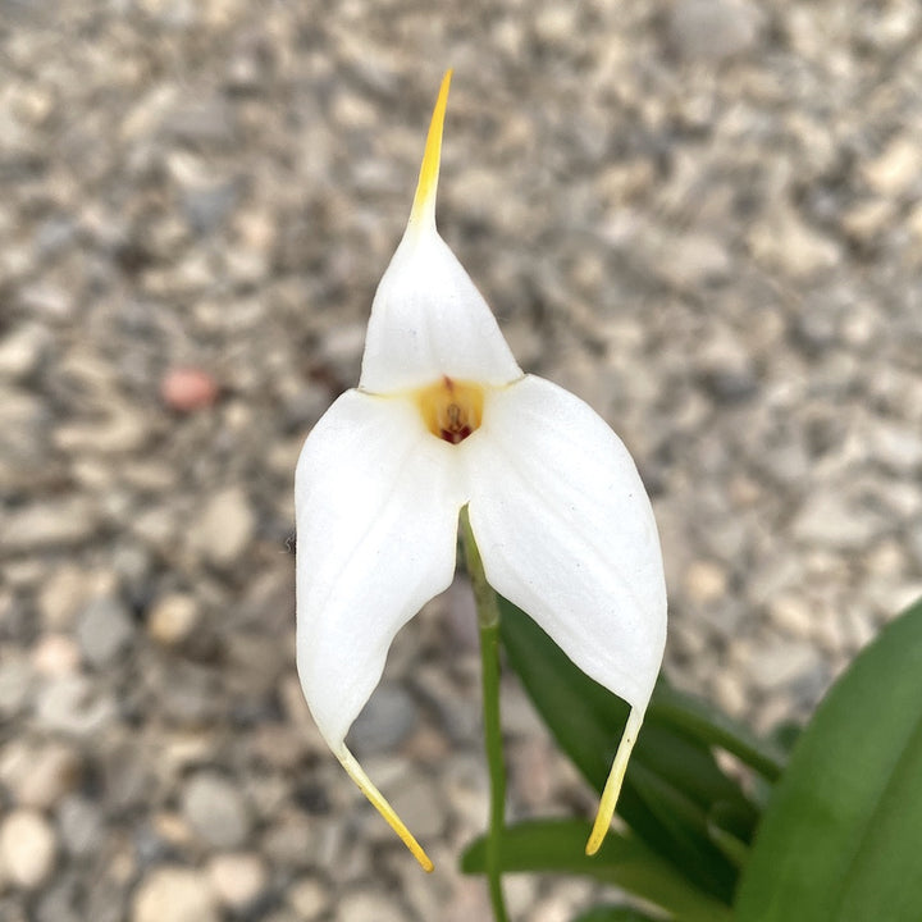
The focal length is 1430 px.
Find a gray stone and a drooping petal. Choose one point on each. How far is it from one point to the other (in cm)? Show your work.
Gray stone: pixel (834, 523), depth ≈ 31.4 cm
Drooping petal: pixel (368, 556), depth ≈ 15.2 cm
Gap across the image ≈ 9.2 cm
Depth gap = 31.4 − 15.2 = 16.2 cm
Distance = √(gap across the image² + depth gap²) = √(9.2² + 16.2²) = 18.6 cm
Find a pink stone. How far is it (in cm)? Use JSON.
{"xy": [187, 389], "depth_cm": 32.7}
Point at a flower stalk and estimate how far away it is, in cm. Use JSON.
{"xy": [488, 706], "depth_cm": 16.4}
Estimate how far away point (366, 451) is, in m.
0.156
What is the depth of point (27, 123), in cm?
37.5
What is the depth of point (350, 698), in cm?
14.8
